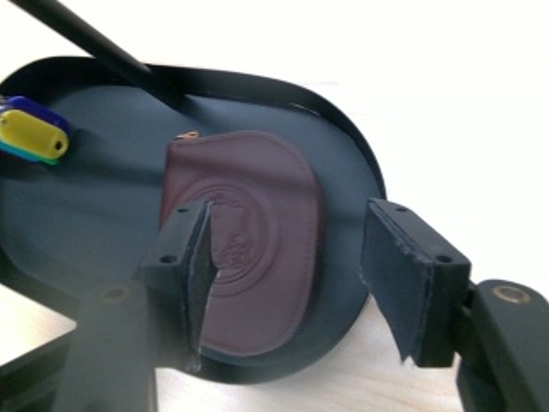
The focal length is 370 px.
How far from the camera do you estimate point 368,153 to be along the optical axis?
0.186 metres

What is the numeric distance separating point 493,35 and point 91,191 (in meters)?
0.252

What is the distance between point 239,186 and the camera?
0.182m

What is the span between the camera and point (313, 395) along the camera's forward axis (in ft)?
0.608

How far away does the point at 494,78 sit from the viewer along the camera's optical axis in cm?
18.7

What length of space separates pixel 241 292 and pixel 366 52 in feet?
0.480

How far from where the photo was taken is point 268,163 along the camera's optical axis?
0.583ft

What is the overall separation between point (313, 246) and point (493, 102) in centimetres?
11.3

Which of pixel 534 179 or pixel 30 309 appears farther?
pixel 30 309

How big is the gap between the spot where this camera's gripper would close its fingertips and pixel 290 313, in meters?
0.073

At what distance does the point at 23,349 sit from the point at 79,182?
0.391 ft

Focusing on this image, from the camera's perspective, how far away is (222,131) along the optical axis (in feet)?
0.742

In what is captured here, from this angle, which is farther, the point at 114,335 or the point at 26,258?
the point at 26,258

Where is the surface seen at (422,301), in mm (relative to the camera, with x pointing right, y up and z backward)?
(28, -18, -73)

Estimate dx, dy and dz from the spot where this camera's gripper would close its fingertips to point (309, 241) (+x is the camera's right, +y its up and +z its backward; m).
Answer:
(0.013, -0.010, -0.059)

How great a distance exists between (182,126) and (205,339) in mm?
131

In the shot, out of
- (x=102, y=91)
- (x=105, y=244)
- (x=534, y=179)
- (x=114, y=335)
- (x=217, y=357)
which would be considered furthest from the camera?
(x=102, y=91)

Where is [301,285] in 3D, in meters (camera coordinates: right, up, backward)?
(0.012, -0.036, -0.171)

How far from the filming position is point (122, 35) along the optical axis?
10.51 inches

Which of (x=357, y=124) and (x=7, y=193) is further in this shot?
(x=7, y=193)

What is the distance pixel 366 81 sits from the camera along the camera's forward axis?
0.206 meters

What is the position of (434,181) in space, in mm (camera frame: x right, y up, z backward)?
(78, 12, -187)

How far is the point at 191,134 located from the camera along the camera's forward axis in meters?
0.227

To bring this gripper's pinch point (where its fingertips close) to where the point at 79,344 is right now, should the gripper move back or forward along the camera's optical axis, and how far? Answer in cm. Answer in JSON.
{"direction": "back", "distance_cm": 5.7}

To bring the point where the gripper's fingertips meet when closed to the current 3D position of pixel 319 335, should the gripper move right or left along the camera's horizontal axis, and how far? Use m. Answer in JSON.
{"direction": "right", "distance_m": 0.020}

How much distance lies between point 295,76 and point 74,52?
184mm

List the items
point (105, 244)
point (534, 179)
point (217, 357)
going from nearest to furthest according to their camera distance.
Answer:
point (534, 179) < point (217, 357) < point (105, 244)
